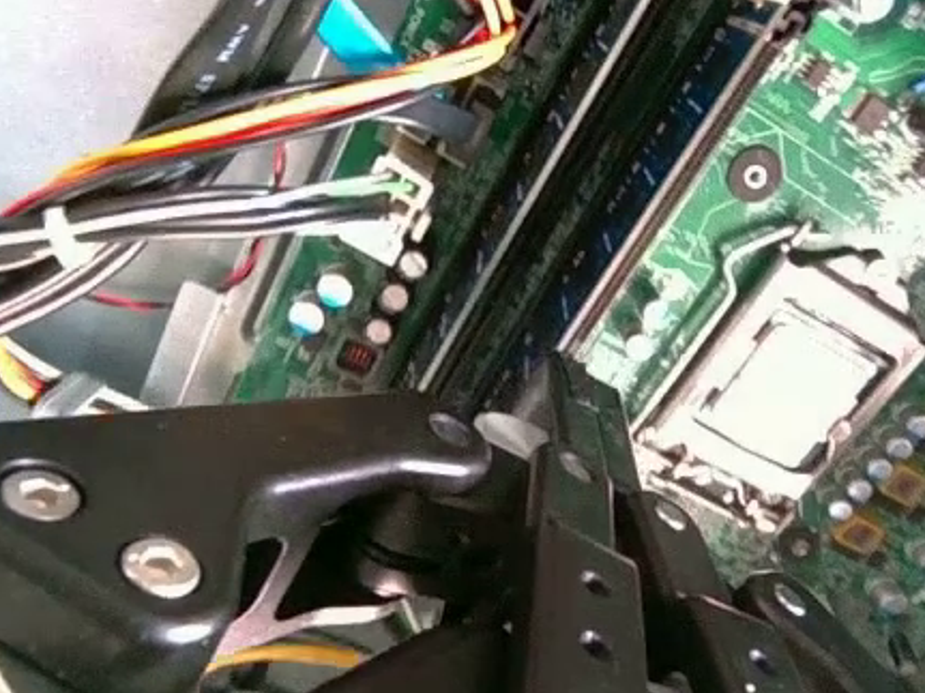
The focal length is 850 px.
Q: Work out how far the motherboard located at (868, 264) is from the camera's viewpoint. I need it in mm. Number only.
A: 193
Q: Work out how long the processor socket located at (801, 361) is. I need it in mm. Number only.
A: 66
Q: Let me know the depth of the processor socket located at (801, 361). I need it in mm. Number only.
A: 202
